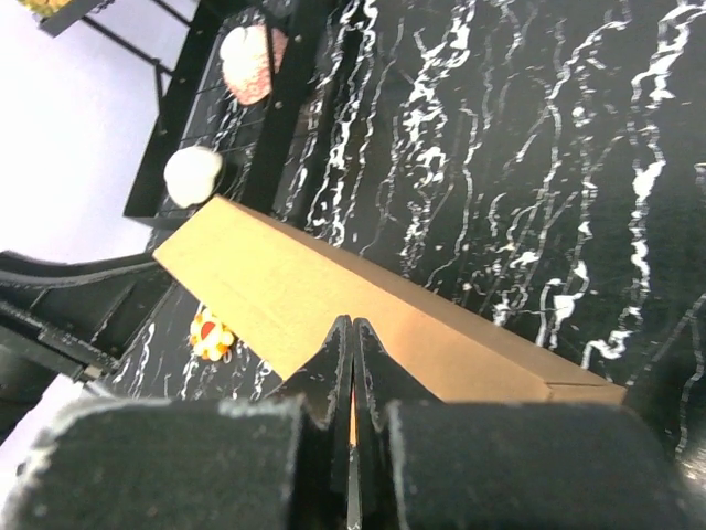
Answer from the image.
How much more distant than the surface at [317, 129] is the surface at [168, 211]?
Approx. 14.0 cm
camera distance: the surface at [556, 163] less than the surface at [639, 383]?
No
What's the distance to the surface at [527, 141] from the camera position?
Approx. 37.9 cm
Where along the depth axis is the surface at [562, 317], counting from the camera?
Approx. 32.3 cm
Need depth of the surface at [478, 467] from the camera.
Approx. 3.1 cm
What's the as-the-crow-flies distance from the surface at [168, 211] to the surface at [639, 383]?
Approx. 66.6 cm
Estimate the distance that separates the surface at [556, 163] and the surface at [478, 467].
Approx. 37.7 cm
